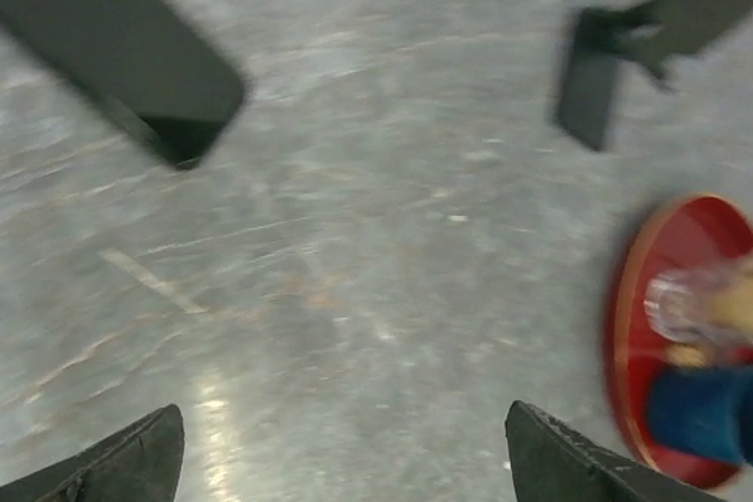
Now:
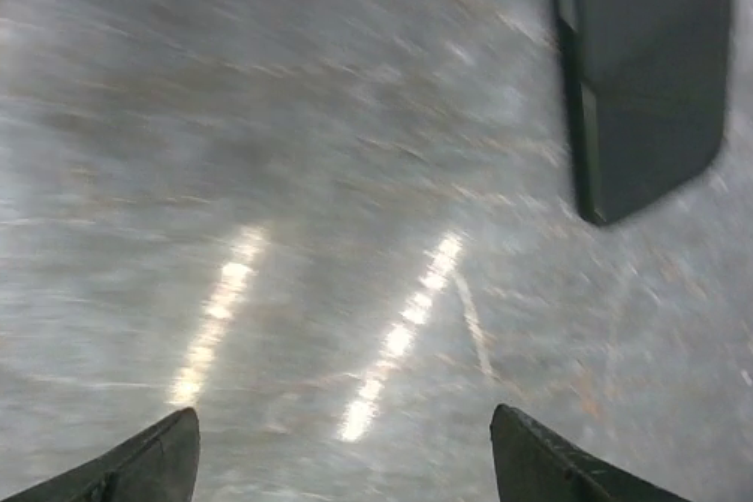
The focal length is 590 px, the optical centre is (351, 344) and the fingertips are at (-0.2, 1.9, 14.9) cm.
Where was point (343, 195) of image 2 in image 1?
out of view
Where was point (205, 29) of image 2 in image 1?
out of view
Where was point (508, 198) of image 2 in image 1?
[106, 185]
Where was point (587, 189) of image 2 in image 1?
[166, 151]
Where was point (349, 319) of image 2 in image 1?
[39, 322]
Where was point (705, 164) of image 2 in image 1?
[242, 93]
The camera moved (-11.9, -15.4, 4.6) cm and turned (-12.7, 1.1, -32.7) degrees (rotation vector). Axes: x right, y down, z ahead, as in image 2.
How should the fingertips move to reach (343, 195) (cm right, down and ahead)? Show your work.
Same point in image 1: out of view, so can't triangulate
Depth: about 21.4 cm
Right of the camera = (x - centre x) * depth / focal length = (343 - 351) * 21.4 / 590 = -0.3 cm
Down from the camera = (y - centre y) * depth / focal length = (195 - 344) * 21.4 / 590 = -5.4 cm
Offset = (right, down, depth) - fingertips = (-0.3, -5.4, 21.4) - (-0.2, 1.9, 14.9) = (-0.1, -7.3, 6.5) cm
Between the fingers? no
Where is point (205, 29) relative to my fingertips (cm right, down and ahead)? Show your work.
Same point in image 1: out of view, so can't triangulate
Depth: about 17.2 cm
Right of the camera = (x - centre x) * depth / focal length = (205 - 351) * 17.2 / 590 = -4.3 cm
Down from the camera = (y - centre y) * depth / focal length = (29 - 344) * 17.2 / 590 = -9.2 cm
Offset = (right, down, depth) - fingertips = (-4.3, -9.2, 17.2) - (-0.2, 1.9, 14.9) = (-4.1, -11.1, 2.3) cm
Between the fingers? no
